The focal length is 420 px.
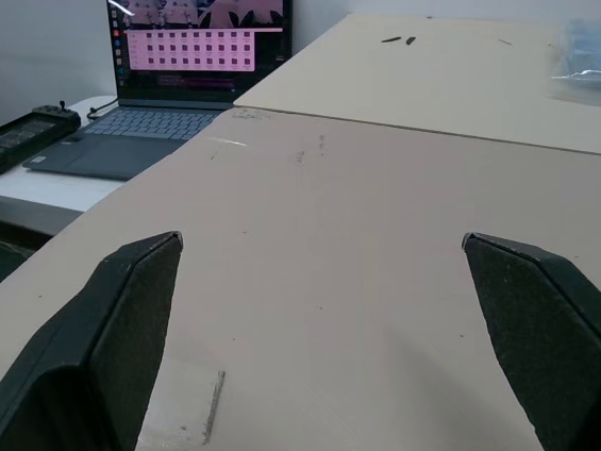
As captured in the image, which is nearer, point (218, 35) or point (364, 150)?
point (364, 150)

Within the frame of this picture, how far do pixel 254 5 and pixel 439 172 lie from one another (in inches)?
20.83

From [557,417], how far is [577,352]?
0.013m

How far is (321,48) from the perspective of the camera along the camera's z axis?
1.601 ft

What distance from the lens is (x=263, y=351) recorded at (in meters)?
0.147

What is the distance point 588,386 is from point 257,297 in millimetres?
119

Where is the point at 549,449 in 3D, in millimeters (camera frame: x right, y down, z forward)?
(42, 38, 73)

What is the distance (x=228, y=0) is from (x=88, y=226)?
1.873 feet

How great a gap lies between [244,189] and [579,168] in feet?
0.657

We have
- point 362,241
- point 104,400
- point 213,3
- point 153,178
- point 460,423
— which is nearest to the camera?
point 104,400

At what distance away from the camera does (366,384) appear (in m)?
0.137

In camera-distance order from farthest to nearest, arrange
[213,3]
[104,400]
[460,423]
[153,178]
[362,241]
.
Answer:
[213,3] > [153,178] > [362,241] > [460,423] > [104,400]

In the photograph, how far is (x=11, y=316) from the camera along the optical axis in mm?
158

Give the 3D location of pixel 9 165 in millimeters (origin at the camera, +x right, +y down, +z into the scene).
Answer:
(-400, -83, 559)

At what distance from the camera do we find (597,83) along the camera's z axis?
342 millimetres

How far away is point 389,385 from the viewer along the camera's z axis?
0.136 meters

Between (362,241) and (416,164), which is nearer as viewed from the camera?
(362,241)

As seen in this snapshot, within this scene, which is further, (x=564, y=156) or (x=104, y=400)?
(x=564, y=156)

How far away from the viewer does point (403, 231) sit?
0.204 metres

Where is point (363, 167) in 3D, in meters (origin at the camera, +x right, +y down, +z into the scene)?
(0.038, -0.035, 0.256)

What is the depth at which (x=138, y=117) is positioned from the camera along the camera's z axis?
693 millimetres

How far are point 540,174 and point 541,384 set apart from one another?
20.7 centimetres

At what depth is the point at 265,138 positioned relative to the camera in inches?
11.43
